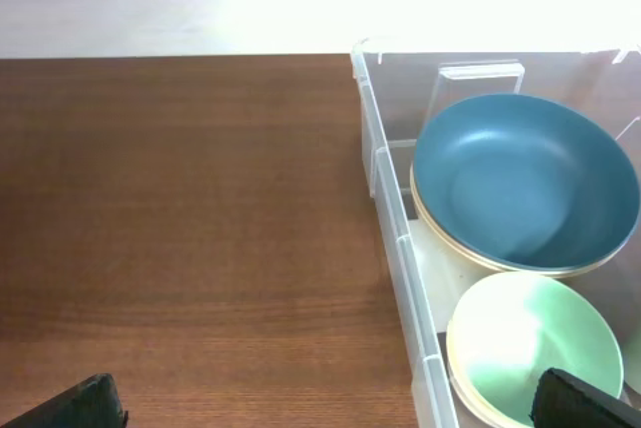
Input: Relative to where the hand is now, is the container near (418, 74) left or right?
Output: Right.
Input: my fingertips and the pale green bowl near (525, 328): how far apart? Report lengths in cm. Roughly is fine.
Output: 33 cm.
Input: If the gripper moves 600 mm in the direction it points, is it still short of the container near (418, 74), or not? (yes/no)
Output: No.
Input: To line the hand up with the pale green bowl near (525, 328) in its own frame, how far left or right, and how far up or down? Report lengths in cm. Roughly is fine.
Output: Right by 17 cm; down by 16 cm.
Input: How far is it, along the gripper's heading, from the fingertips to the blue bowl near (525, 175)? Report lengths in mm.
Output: 366 mm.
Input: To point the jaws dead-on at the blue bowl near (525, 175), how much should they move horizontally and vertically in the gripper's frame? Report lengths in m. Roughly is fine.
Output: Right by 0.20 m; down by 0.06 m.
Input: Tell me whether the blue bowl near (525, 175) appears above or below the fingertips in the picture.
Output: Above.
